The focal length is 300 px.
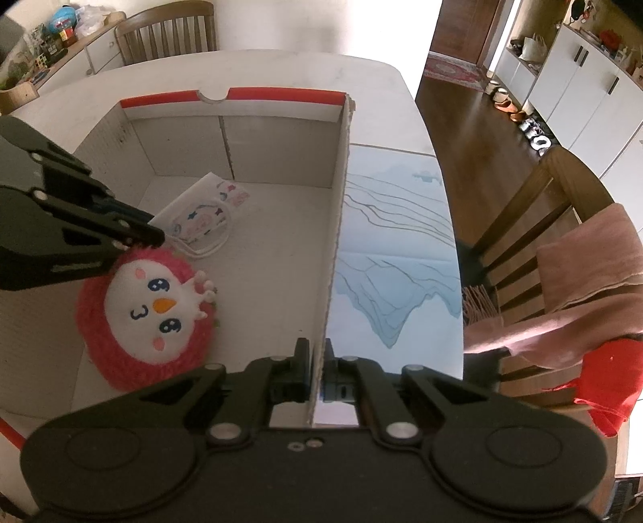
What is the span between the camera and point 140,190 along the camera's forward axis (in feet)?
0.86

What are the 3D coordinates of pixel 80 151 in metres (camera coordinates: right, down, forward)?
(-0.182, -0.097, 0.165)

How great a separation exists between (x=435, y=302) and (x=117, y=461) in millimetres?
244

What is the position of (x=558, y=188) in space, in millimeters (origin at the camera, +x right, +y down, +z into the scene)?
(446, -160, 395)

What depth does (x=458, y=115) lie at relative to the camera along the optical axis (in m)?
1.64

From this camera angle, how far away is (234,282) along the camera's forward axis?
0.24m

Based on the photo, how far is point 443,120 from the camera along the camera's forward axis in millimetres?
1587

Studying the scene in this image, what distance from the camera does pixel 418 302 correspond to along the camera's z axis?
0.784 feet

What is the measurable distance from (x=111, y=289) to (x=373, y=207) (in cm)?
23.3

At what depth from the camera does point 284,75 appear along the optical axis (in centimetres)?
39.5

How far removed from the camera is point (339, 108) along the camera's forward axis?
0.20 metres

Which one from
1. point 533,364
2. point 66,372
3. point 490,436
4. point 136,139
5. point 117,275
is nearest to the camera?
point 490,436

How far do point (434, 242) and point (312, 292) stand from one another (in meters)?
0.13

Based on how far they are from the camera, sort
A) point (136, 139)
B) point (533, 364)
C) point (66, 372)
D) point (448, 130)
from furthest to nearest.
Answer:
1. point (448, 130)
2. point (533, 364)
3. point (136, 139)
4. point (66, 372)

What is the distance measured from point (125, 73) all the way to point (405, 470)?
2.418ft

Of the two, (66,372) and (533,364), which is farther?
(533,364)

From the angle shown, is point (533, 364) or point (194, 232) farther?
point (533, 364)

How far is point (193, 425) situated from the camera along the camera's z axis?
61 millimetres

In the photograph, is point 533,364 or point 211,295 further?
point 533,364

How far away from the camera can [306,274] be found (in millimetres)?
241

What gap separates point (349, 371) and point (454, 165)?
5.288ft

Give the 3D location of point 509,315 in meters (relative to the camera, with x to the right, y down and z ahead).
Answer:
(0.437, 0.089, 0.567)

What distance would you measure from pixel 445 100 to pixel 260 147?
2095 millimetres
